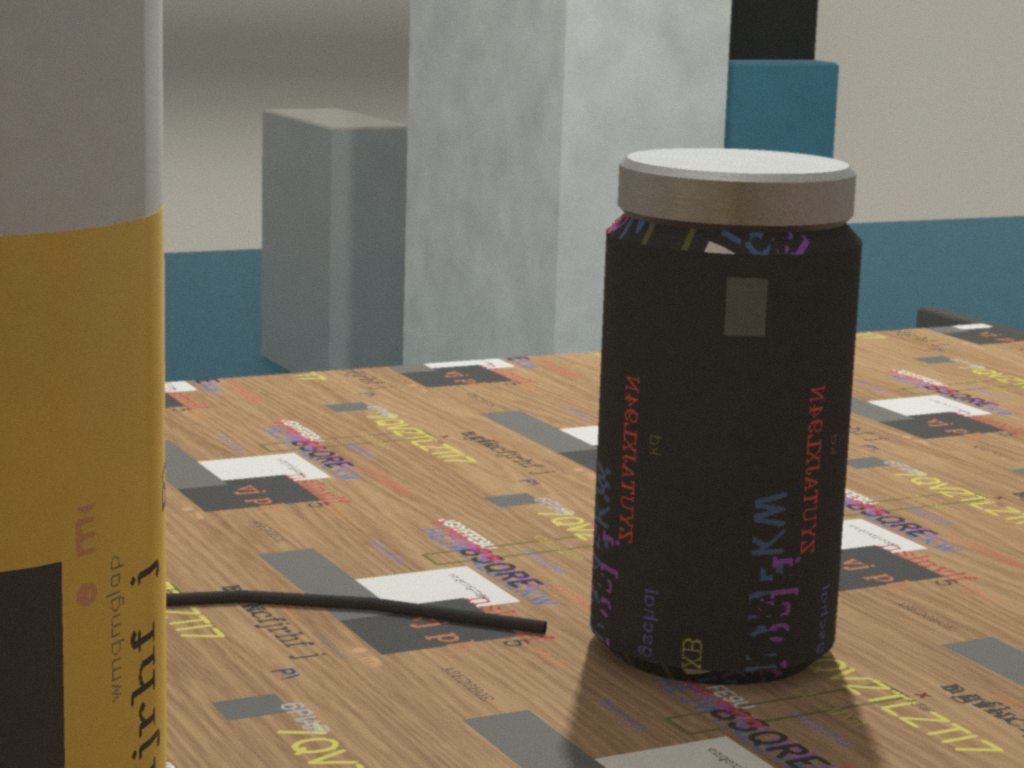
So how far away from us is the jar @ (724, 412) in this picture, in inches? Digits only. Answer: 21.0
Which of the spot at pixel (837, 357) or the spot at pixel (50, 187) is the shorter distance from the camera? Answer: spot at pixel (50, 187)
How much is the distance from the jar @ (724, 412) to the spot at pixel (443, 378), in inches? Digits only. Answer: 15.6
Which is the more distant of the spot at pixel (286, 745) and the spot at pixel (134, 179)? Answer: spot at pixel (286, 745)
How much distance separates the camera from the spot at pixel (443, 378), in inches? Digits only. Answer: 36.2
Quick check: how far is the spot at pixel (286, 745) from the spot at pixel (395, 510), in inches? Digits only. Answer: 8.3
What depth does the camera see the spot at pixel (395, 510) at, in inches? Digits only. Answer: 28.0
how far is it the spot at pixel (50, 187) to the spot at pixel (114, 361)
(in inches) Digits only. Answer: 1.2
